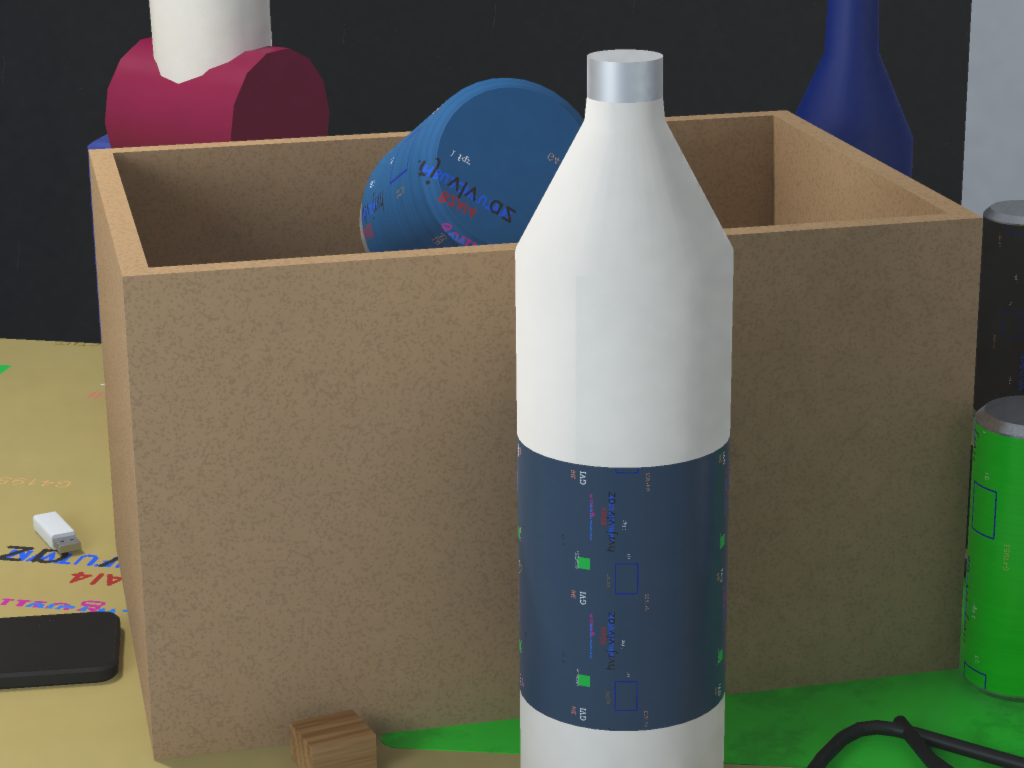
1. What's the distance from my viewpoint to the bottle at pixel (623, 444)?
The bottle at pixel (623, 444) sits about 89.9 centimetres away.
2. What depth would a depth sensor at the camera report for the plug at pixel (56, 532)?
124.1 centimetres or so.
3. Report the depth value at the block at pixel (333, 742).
Looks like 98.0 centimetres.
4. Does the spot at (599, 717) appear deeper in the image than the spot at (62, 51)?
no
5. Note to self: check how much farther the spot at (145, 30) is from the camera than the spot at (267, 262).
Around 264.4 centimetres deeper.
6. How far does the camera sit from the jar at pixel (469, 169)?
Somewhere near 103.5 centimetres.
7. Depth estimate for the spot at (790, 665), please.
Roughly 106.4 centimetres from the viewpoint.
